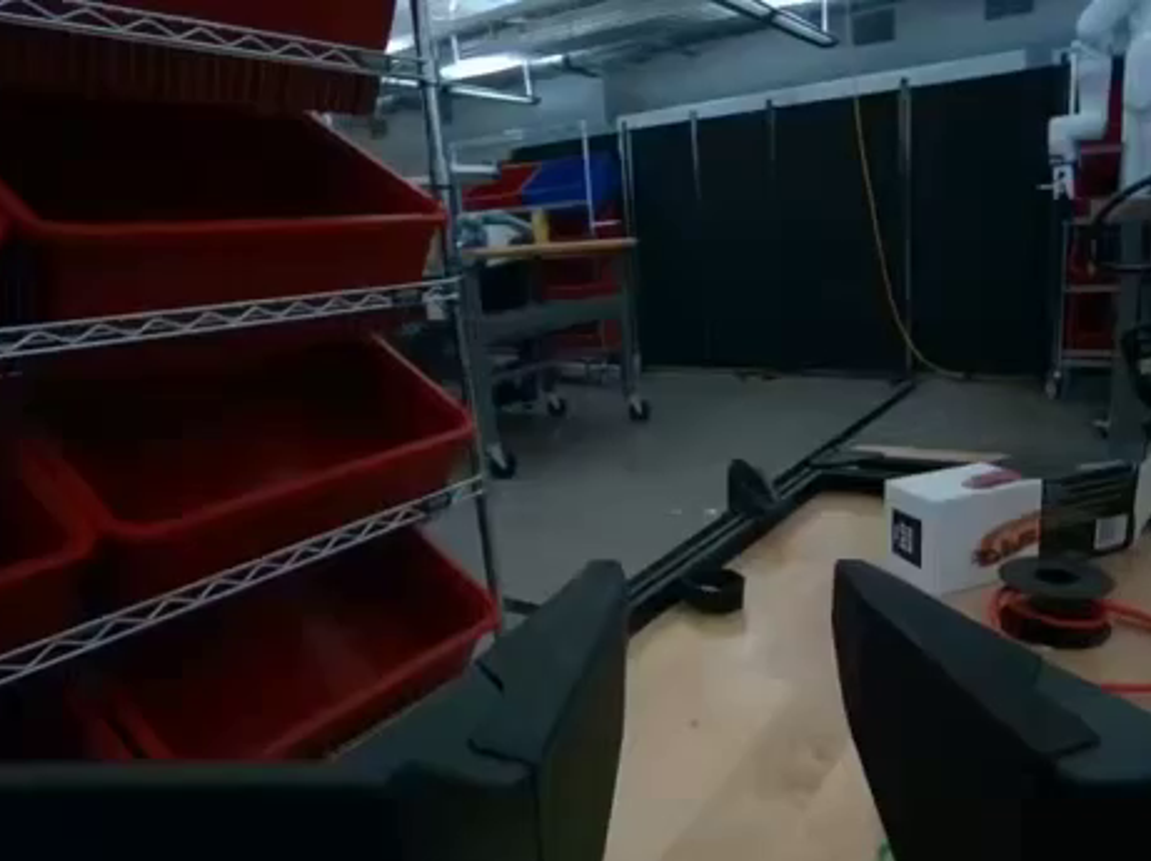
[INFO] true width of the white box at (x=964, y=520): 10.6 cm
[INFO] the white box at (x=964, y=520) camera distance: 55.6 cm
